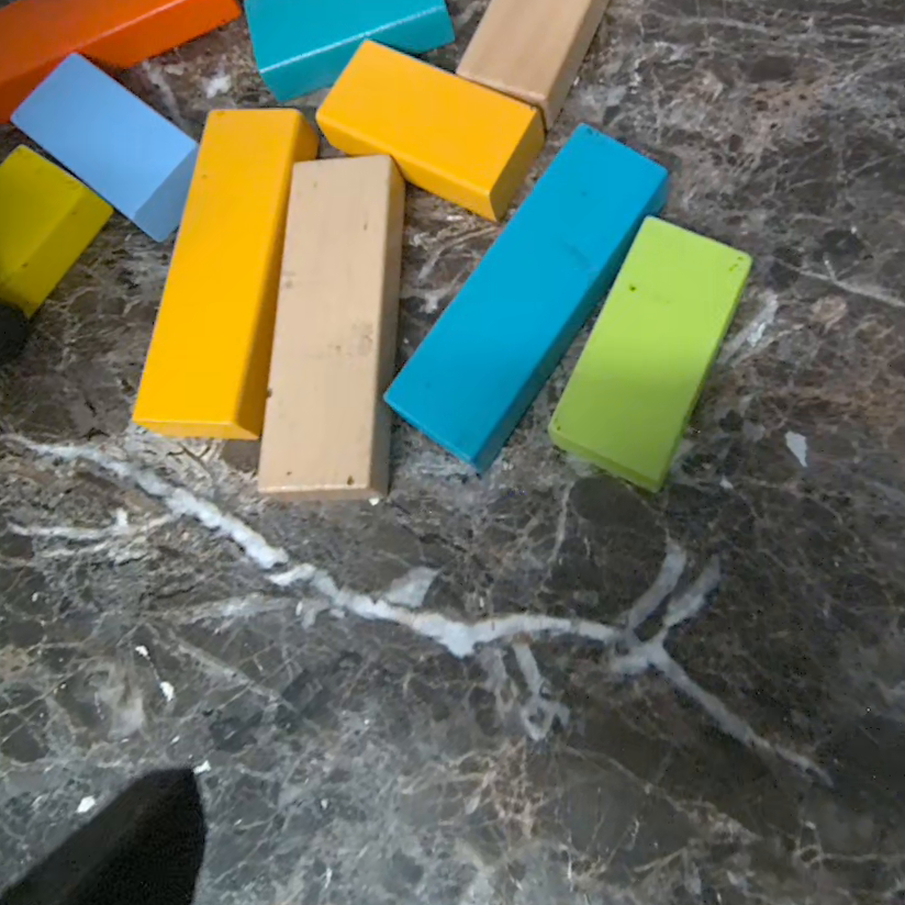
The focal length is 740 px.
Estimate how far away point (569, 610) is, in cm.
18.2
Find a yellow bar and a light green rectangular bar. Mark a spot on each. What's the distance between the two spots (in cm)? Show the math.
Yellow bar: at (210, 352), depth ≈ 19.7 cm
Light green rectangular bar: at (634, 388), depth ≈ 18.1 cm
Offset across the image ≈ 11.2 cm
Depth offset = 19.7 − 18.1 = 1.6 cm
Total distance = √(offset across the image² + depth offset²) = √(11.2² + 1.6²) = 11.3 cm
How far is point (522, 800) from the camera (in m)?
0.17
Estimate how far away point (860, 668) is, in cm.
17.1
